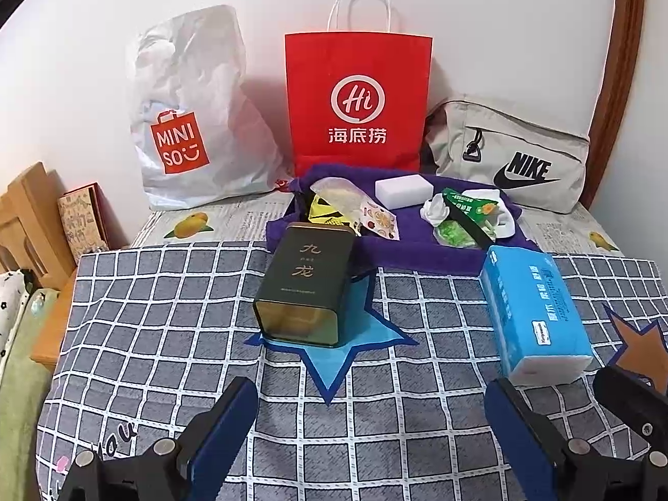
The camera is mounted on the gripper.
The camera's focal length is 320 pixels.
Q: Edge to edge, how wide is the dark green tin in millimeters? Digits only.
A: 78
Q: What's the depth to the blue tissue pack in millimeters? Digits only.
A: 277
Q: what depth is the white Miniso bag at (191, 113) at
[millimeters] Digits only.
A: 335
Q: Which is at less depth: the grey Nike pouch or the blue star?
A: blue star
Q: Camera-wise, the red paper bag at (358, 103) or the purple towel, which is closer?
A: purple towel
